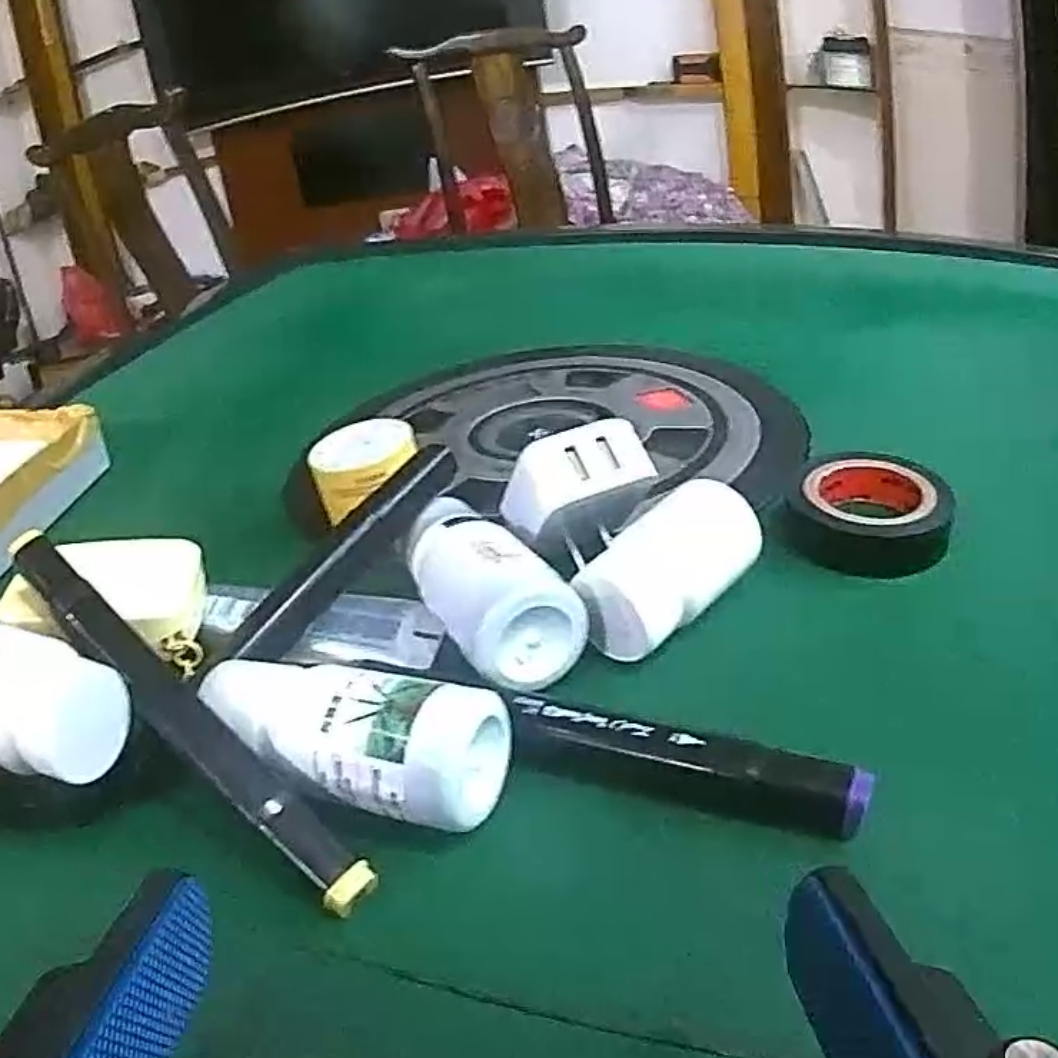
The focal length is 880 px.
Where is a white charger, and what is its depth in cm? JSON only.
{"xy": [585, 472], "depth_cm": 27.7}
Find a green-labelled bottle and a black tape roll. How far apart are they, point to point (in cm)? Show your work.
Green-labelled bottle: pixel (371, 737), depth ≈ 21.1 cm
Black tape roll: pixel (878, 515), depth ≈ 28.7 cm
Difference across the image ≈ 17.9 cm
Depth difference = 28.7 − 21.1 = 7.6 cm
Distance = √(difference across the image² + depth difference²) = √(17.9² + 7.6²) = 19.4 cm
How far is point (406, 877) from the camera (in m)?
0.21
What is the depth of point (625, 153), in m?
2.04
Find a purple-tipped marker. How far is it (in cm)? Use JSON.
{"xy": [685, 758], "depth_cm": 21.0}
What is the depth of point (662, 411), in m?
0.39
